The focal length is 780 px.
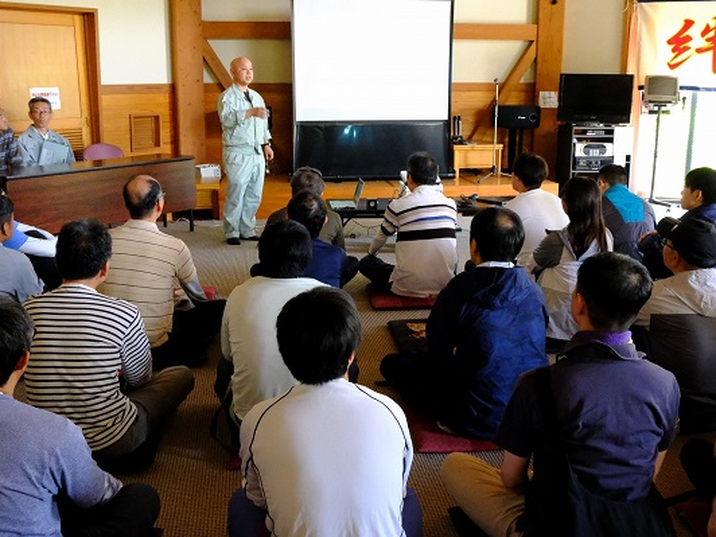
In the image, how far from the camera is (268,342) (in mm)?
2660

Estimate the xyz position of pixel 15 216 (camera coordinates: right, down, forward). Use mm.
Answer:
(-2164, -332, 4949)

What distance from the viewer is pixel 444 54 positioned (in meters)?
8.01

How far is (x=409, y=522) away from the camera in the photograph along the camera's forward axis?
81.1 inches

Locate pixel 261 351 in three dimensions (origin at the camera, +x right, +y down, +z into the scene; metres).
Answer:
(-0.33, 0.29, 2.67)

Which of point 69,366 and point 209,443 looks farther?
point 209,443

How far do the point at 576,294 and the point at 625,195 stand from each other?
262 centimetres

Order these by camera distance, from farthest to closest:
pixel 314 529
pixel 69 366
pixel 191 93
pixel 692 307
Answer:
1. pixel 191 93
2. pixel 692 307
3. pixel 69 366
4. pixel 314 529

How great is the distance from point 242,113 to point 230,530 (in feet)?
16.2

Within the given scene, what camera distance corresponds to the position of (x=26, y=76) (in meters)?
6.70

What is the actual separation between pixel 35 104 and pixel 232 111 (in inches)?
59.6

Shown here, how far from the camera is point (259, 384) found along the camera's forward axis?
106 inches

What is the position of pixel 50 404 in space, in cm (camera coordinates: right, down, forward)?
(-101, 44, 256)

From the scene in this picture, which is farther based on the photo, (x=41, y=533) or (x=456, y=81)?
(x=456, y=81)

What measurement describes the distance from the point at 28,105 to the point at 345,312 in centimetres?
562

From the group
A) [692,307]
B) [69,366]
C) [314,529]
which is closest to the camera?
[314,529]

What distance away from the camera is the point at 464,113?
8580 millimetres

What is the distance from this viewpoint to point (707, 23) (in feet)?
25.5

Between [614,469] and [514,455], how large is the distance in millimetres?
265

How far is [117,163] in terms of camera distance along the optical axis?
5850 millimetres

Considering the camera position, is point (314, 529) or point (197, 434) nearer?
point (314, 529)

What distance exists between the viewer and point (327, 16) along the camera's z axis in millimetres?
7711

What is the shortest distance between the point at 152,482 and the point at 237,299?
0.75 meters
